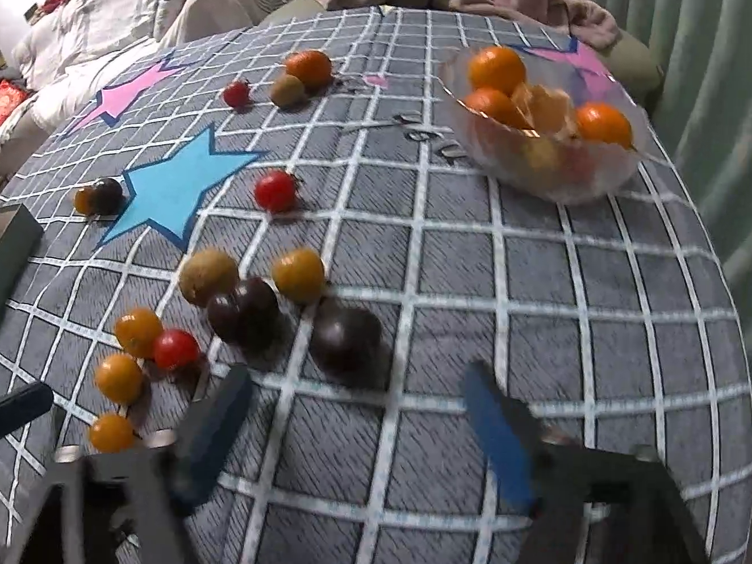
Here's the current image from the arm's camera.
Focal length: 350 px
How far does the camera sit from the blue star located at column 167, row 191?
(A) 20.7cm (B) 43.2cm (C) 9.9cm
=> A
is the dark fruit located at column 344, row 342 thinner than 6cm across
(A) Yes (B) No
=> A
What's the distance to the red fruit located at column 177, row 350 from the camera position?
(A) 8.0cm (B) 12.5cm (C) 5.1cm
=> B
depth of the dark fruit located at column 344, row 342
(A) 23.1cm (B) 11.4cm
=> B
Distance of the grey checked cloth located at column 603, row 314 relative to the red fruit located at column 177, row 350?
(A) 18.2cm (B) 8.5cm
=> A
